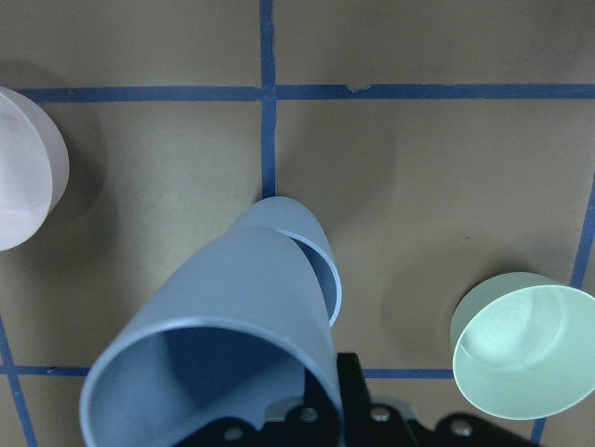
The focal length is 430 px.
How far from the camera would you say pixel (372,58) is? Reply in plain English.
Pixel (372,58) lies at roughly 0.290 metres from the camera.
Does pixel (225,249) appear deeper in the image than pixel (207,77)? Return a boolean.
False
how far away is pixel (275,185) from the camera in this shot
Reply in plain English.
Measured from the camera, pixel (275,185) is 0.321 metres away.
